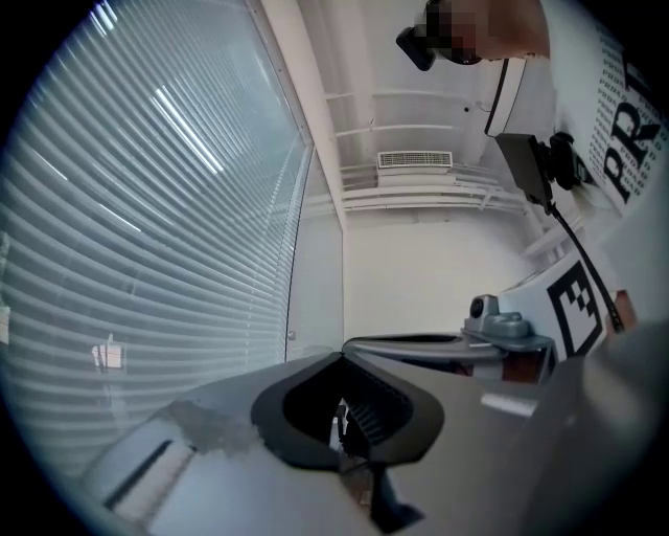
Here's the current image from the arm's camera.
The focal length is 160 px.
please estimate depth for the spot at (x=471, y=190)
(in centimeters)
about 166.3 cm
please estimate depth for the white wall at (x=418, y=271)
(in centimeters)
about 192.0 cm
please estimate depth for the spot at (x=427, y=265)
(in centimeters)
about 193.6 cm
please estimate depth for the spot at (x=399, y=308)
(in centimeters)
about 178.0 cm
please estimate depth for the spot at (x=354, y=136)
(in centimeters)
about 175.7 cm
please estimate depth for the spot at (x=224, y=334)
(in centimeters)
about 29.8 cm
